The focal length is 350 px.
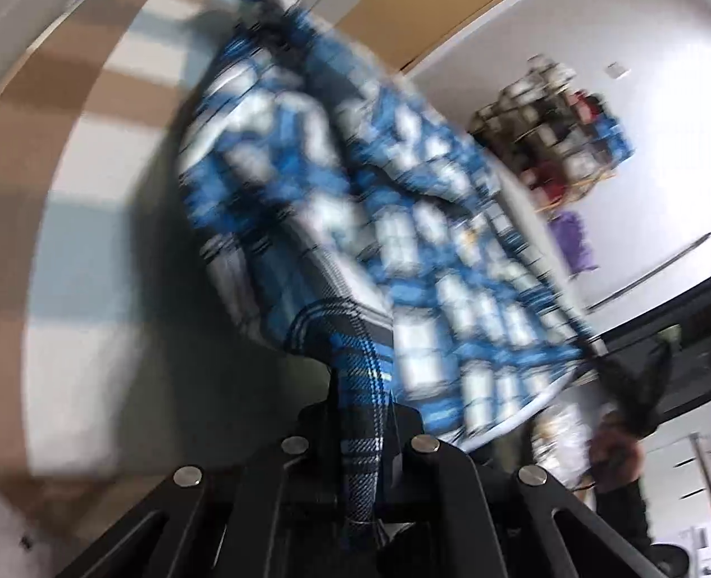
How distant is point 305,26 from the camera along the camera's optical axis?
22.9 centimetres

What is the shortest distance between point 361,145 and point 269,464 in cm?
25.7

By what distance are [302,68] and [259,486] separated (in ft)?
1.029

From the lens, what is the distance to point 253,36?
235 mm

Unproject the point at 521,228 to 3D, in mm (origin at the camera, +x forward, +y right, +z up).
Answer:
(645, 338, 124)

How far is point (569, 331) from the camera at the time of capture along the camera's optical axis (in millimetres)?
484

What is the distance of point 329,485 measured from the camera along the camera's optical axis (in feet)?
0.235

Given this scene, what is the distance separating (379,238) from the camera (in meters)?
0.249

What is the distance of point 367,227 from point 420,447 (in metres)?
0.190

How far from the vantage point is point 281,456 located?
77mm

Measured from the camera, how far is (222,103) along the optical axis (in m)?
0.183

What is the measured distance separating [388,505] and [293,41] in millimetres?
321

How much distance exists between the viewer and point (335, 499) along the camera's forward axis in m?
0.068

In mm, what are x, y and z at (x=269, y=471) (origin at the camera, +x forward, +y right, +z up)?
(70, -20, -42)

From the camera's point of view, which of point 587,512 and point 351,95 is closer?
point 587,512

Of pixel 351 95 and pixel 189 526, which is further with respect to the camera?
pixel 351 95

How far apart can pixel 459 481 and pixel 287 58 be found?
32.5cm

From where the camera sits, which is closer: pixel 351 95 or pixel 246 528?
pixel 246 528

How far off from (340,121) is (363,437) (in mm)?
271

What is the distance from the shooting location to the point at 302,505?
67 mm

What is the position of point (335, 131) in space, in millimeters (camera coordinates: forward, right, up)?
(281, -18, 136)
